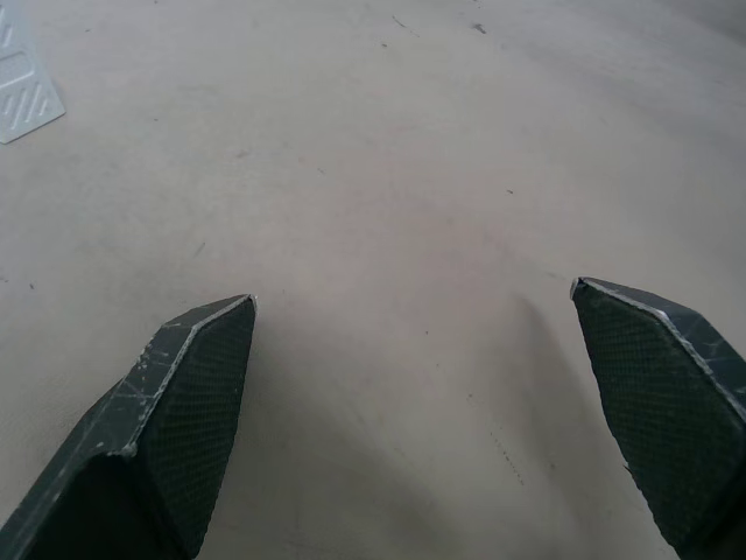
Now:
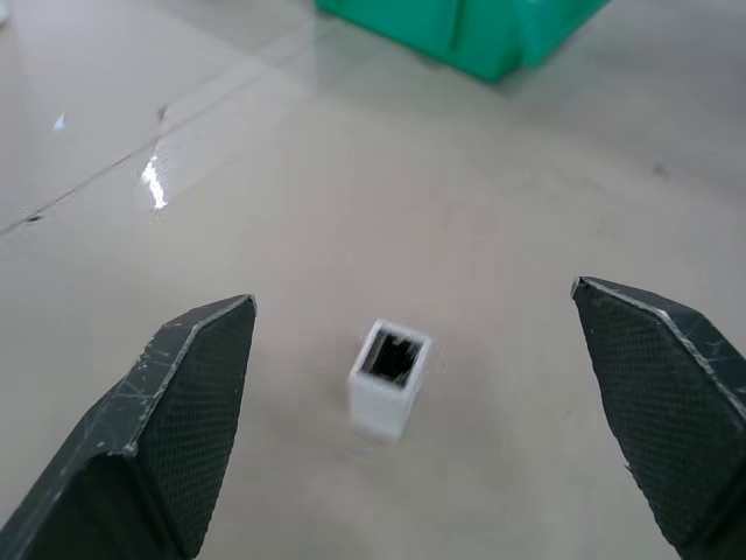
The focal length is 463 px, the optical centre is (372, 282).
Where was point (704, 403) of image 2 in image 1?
on the gripper
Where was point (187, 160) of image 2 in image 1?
out of view
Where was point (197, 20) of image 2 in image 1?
out of view
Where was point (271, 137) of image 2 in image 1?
out of view
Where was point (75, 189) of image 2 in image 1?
out of view
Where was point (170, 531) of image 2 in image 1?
on the gripper
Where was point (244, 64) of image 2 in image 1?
out of view
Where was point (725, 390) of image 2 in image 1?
on the gripper
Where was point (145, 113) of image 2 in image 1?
out of view
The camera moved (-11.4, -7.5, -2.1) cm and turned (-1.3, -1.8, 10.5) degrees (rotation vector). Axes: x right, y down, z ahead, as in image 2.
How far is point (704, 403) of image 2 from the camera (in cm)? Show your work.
Match in image 1: it moves with the camera, so can't triangulate
Estimated depth ≈ 6.3 cm
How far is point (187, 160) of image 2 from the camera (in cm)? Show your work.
Match in image 1: out of view, so can't triangulate
Estimated depth ≈ 21.3 cm
